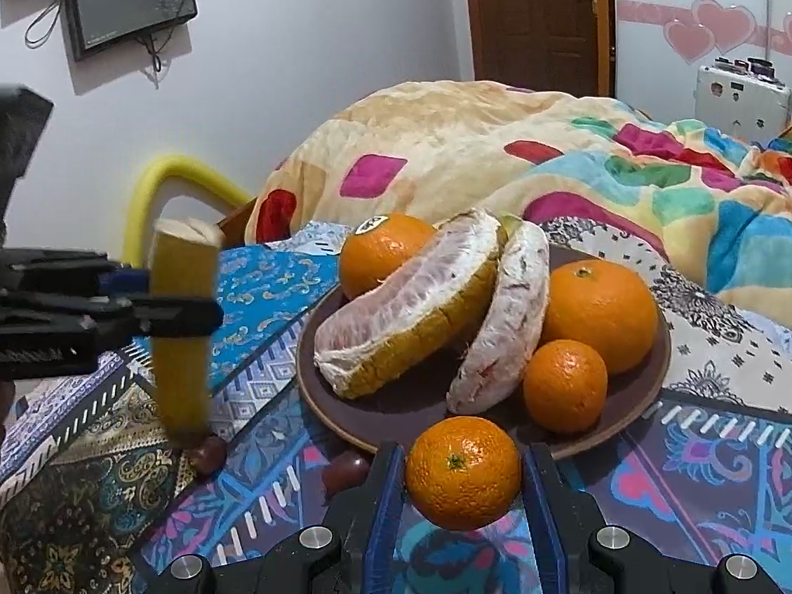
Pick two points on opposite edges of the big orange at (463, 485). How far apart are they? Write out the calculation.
Real span ≈ 3.3 cm
Edge pixels: (463, 416), (463, 530)
Span in the image = 530 - 416 = 114 px
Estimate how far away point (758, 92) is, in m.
1.012
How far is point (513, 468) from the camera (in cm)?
11.7
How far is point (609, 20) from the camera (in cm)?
134.7
